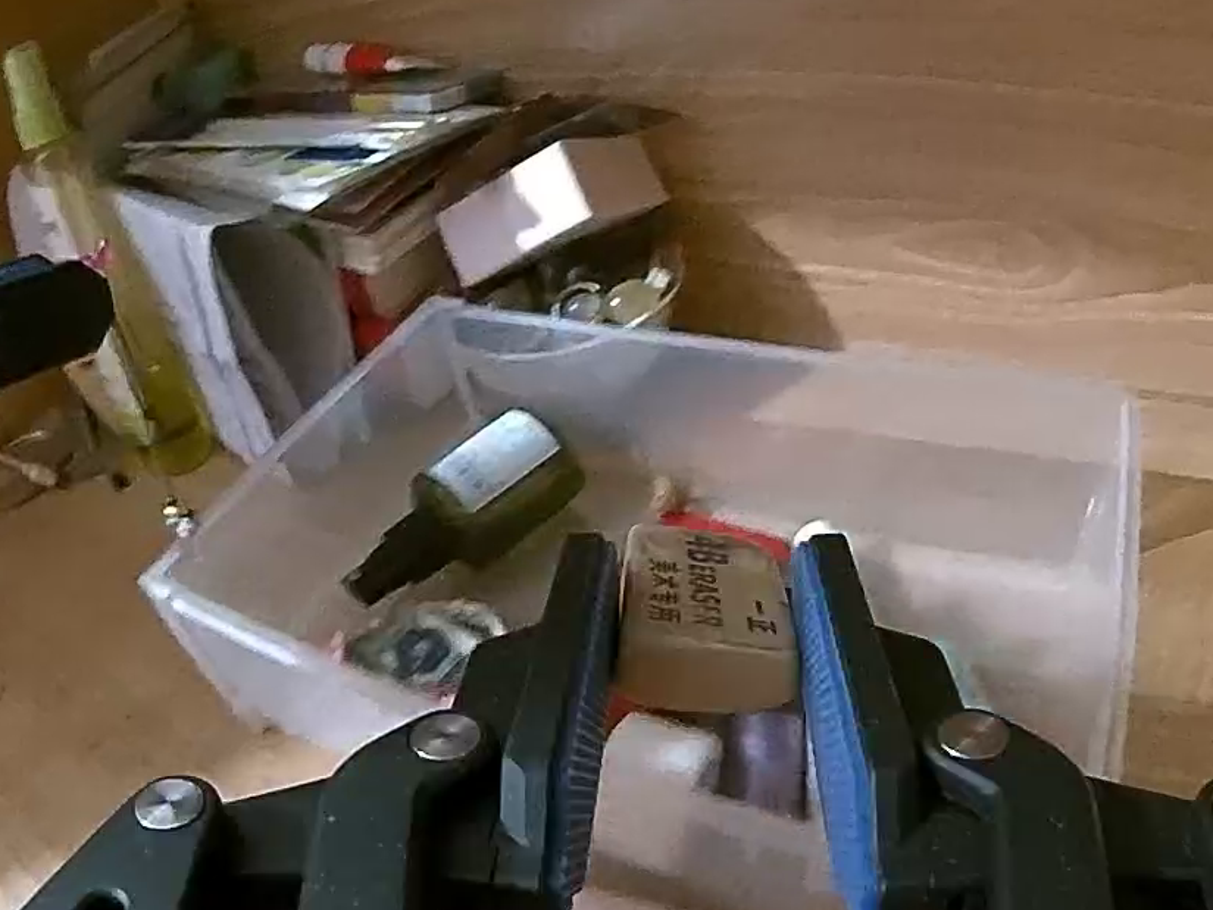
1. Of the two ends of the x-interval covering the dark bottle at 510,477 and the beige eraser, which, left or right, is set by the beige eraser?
right
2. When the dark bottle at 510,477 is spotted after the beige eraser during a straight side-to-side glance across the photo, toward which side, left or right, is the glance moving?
left
